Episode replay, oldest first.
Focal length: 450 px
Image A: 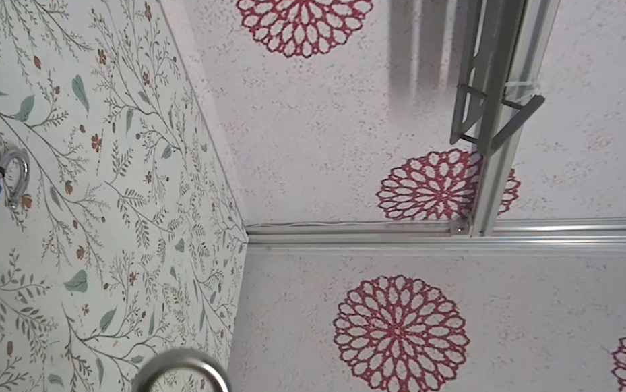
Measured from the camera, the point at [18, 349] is 11.1 inches away.
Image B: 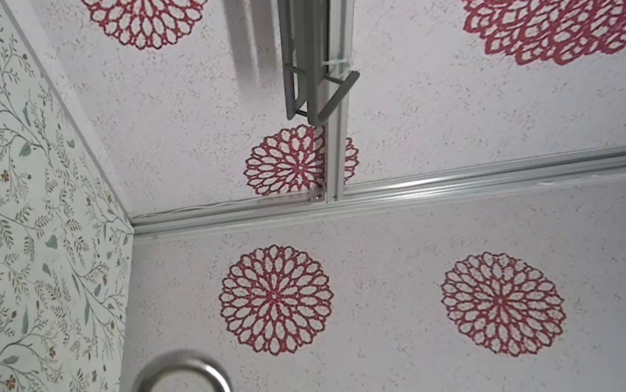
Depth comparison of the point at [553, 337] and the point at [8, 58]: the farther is the point at [553, 337].
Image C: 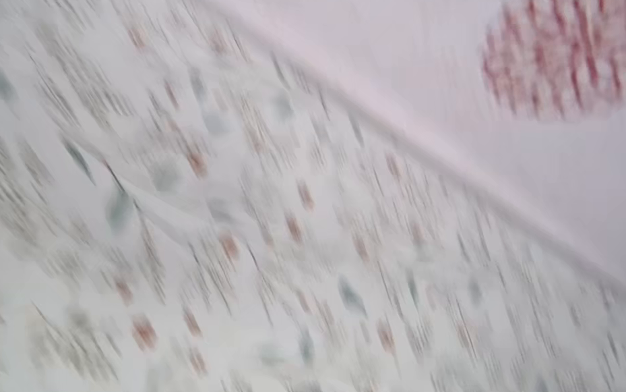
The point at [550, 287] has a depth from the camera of 26.6 inches.
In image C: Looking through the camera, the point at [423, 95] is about 24.1 inches away.
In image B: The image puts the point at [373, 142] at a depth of 33.3 inches.
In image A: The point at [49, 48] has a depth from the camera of 13.2 inches.
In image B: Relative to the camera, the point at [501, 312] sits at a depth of 32.0 inches.
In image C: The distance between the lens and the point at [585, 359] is 25.5 inches.
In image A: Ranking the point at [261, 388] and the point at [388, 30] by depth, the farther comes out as the point at [261, 388].
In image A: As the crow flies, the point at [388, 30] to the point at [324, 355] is 19.5 inches.
